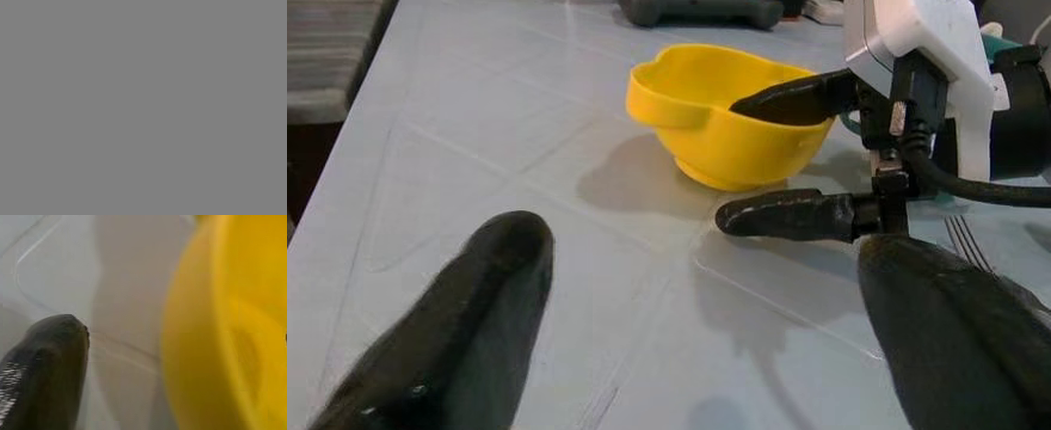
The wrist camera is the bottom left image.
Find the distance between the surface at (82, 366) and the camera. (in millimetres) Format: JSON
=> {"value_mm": 98}
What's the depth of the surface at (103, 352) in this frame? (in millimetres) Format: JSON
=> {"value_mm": 116}
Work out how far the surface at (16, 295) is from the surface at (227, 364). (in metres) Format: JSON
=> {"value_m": 0.070}
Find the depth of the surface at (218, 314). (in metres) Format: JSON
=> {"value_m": 0.072}
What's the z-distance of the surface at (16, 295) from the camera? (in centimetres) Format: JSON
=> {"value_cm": 11.2}
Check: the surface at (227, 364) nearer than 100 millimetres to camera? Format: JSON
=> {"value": true}
